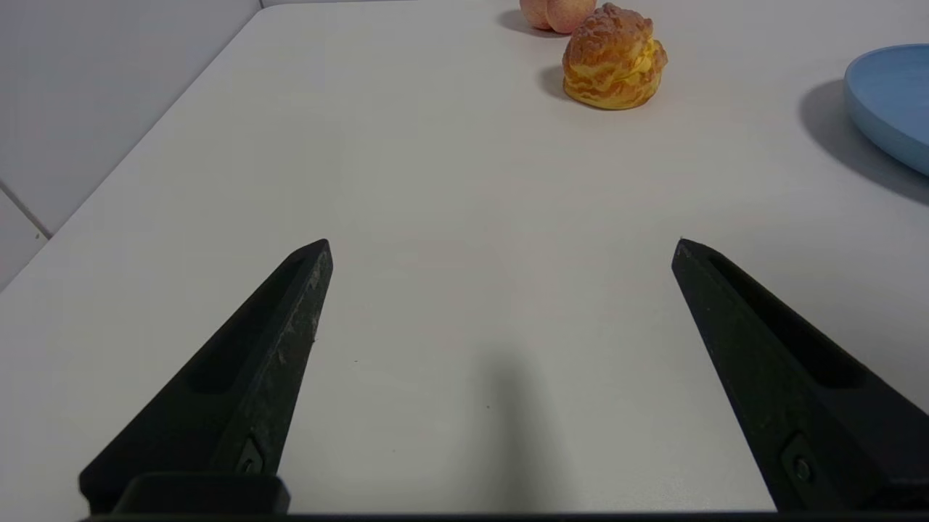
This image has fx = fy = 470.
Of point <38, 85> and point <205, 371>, point <205, 371> is higher.
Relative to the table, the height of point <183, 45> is 0.029m.
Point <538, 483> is 0.000m above the table.
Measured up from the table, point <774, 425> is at 0.093m.
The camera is 0.176m above the table.
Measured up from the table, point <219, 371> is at 0.107m.
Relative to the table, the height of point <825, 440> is 0.103m.
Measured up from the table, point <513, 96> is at 0.000m.
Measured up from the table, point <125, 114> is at 0.021m.
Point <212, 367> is 0.107m above the table.
